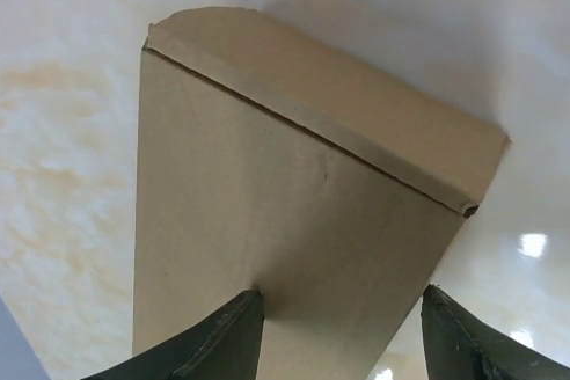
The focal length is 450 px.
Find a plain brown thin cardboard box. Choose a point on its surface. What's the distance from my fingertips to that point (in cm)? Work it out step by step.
Where the fingertips would meet: pixel (340, 299), depth ≈ 14.9 cm
Plain brown thin cardboard box: pixel (304, 178), depth ≈ 11.7 cm
Ahead = object depth − fingertip depth = 11.7 − 14.9 = -3.2 cm
Right of the fingertips ≈ -0.9 cm
Down from the fingertips ≈ -3.5 cm
Distance = √(ahead² + right² + down²) = √((-3.2)² + (-0.9)² + (-3.5)²) = 4.8 cm
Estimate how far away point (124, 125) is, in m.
0.20
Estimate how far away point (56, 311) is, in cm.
32.3
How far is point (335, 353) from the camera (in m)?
0.15
